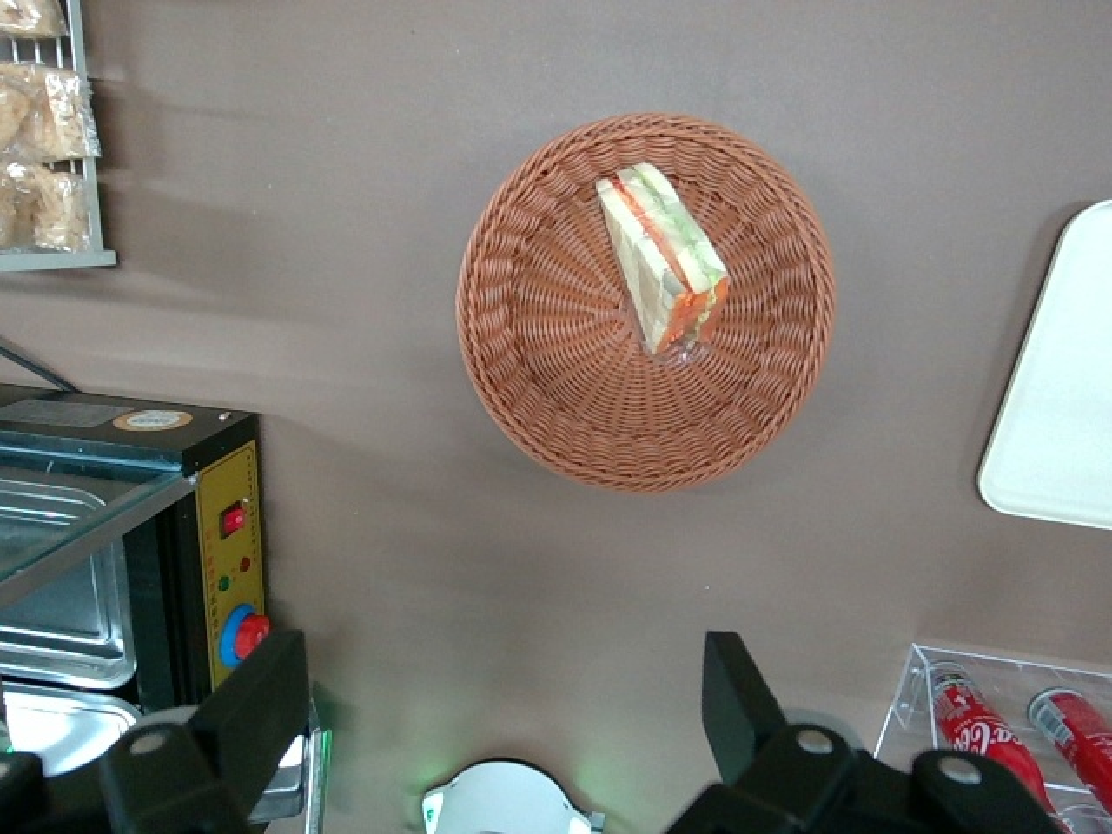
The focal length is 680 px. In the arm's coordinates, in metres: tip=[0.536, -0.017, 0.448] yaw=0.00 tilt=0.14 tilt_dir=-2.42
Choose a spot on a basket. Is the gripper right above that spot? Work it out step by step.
Basket: pixel (615, 417)
Spot straight below the gripper: (598, 357)
Error right in the image ≈ 0.016 m
Error up in the image ≈ -0.053 m
Image right, in the arm's axes = (cos(yaw), sin(yaw)) = (cos(0.00), sin(0.00)) = (1.000, 0.000)
Image up, in the arm's axes = (-sin(yaw), cos(yaw)) = (0.000, 1.000)
Move = error right × image right + error up × image up = 0.016 × (1.000, 0.000) + (-0.053) × (0.000, 1.000) = (0.016, -0.053) m
Target = tip + move = (0.536, -0.017) + (0.016, -0.053) = (0.552, -0.070) m
Distance to move = √(0.016² + (-0.053)²) = 0.055 m
Lined up (within 0.02 m)? 0.055 ≥ 0.02, so no
